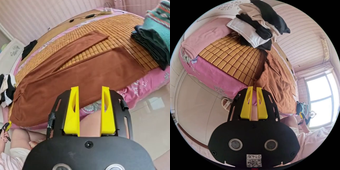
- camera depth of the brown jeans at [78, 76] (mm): 318
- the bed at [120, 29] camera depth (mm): 383
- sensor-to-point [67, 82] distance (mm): 329
